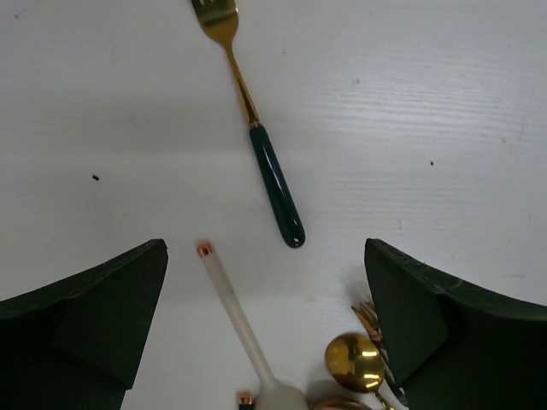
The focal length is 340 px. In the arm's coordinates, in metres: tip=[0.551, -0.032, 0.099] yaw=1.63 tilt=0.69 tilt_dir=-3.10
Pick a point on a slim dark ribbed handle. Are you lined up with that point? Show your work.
Slim dark ribbed handle: at (285, 213)
Spot straight below the gripper: (266, 210)
Offset right in the image ≈ 0.012 m
Offset up in the image ≈ 0.000 m
Image right, in the arm's axes = (cos(yaw), sin(yaw)) = (cos(1.63), sin(1.63)) = (-0.059, 0.998)
Image up, in the arm's axes = (-sin(yaw), cos(yaw)) = (-0.998, -0.059)
Move = offset right × image right + offset up × image up = 0.012 × (-0.059, 0.998) + 0.000 × (-0.998, -0.059) = (-0.001, 0.012) m
Goal = tip + move = (0.551, -0.032) + (-0.001, 0.012) = (0.550, -0.020) m
Distance to move = √((-0.001)² + 0.012²) = 0.012 m
Lined up (within 0.02 m)? 0.012 < 0.02, so yes
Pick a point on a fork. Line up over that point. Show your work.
Fork: at (217, 14)
Spot straight below the gripper: (266, 210)
Offset right in the image ≈ -0.026 m
Offset up in the image ≈ 0.118 m
Image right, in the arm's axes = (cos(yaw), sin(yaw)) = (cos(1.63), sin(1.63)) = (-0.059, 0.998)
Image up, in the arm's axes = (-sin(yaw), cos(yaw)) = (-0.998, -0.059)
Move = offset right × image right + offset up × image up = -0.026 × (-0.059, 0.998) + 0.118 × (-0.998, -0.059) = (-0.116, -0.033) m
Goal = tip + move = (0.551, -0.032) + (-0.116, -0.033) = (0.435, -0.065) m
Distance to move = √((-0.116)² + (-0.033)²) = 0.121 m
Lined up already (within 0.02 m)? 0.121 ≥ 0.02, so no
